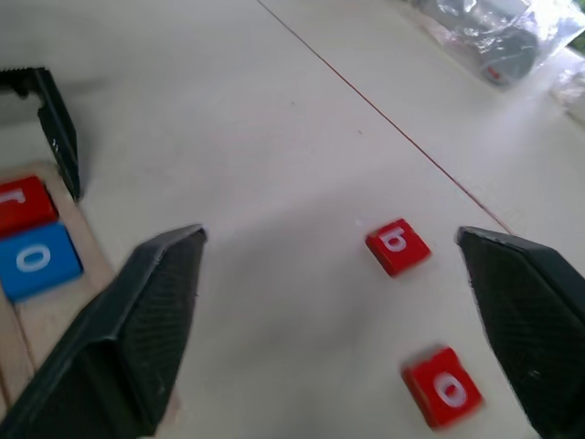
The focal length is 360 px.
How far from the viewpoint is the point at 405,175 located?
267 millimetres

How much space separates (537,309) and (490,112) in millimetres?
336

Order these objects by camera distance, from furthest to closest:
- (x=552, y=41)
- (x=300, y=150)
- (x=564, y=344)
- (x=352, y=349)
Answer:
(x=552, y=41) → (x=300, y=150) → (x=352, y=349) → (x=564, y=344)

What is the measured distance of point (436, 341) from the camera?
0.191 metres

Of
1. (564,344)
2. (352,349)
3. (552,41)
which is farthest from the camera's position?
(552,41)

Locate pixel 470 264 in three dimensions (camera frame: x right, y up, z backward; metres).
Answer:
(0.050, -0.012, -0.098)

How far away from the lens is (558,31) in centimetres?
37.0

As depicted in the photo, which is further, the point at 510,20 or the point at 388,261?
the point at 510,20

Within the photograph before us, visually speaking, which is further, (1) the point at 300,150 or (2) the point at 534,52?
(2) the point at 534,52

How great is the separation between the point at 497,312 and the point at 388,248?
135mm

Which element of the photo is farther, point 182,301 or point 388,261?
point 388,261

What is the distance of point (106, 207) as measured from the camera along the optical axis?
0.670ft

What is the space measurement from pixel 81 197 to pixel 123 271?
163 millimetres

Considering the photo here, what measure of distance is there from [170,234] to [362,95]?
0.274m

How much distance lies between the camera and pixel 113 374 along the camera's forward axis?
0.060 meters

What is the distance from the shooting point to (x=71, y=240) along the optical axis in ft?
0.617

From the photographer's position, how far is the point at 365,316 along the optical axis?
0.638ft

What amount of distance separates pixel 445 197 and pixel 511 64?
0.746ft

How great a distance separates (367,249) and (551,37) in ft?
1.126

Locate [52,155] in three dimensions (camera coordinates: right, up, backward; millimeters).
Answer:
(-143, 38, -217)

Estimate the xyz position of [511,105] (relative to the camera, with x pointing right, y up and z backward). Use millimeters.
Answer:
(225, 115, -360)

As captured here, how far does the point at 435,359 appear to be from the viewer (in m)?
0.178

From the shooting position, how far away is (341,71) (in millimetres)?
332
